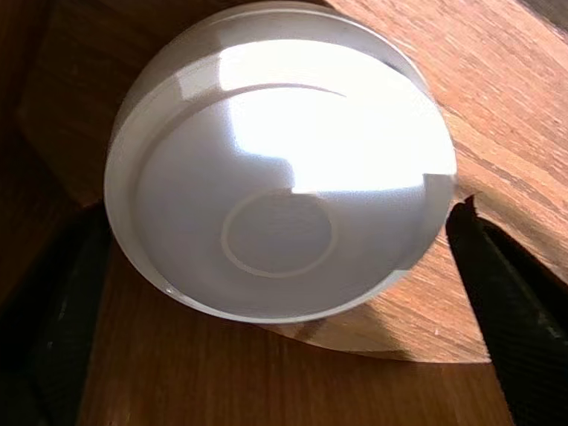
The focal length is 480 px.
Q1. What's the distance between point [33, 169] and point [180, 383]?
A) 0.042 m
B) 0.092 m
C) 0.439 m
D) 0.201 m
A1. B

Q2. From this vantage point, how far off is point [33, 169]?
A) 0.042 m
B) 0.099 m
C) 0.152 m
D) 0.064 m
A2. C

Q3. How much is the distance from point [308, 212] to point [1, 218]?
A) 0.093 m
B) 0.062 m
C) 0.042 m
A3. A

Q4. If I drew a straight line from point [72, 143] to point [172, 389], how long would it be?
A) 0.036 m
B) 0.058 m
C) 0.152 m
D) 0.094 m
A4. D

